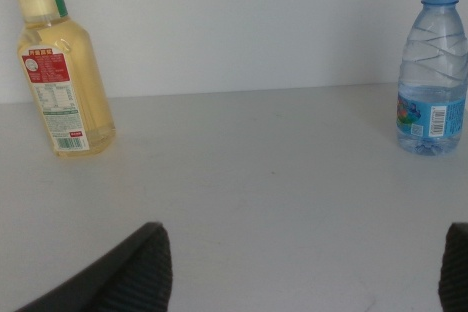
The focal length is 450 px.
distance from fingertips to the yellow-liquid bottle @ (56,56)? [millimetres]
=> 413 millimeters.
